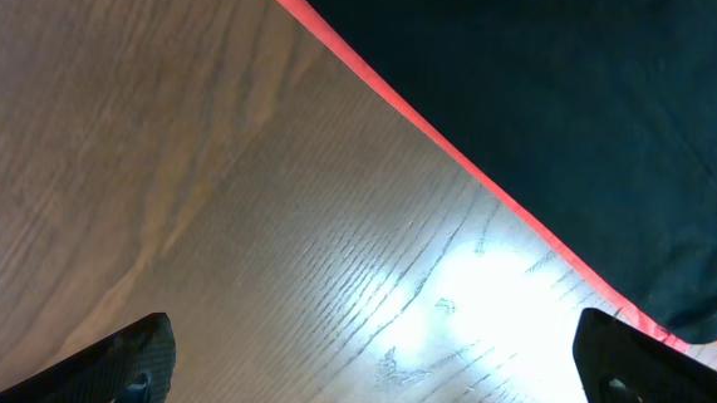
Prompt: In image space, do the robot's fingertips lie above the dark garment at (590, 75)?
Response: no

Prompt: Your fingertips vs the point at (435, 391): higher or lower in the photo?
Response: higher

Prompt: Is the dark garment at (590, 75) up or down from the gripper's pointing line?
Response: up

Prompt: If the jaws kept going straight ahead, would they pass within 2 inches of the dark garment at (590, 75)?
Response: no

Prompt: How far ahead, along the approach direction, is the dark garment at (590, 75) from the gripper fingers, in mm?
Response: 199 millimetres

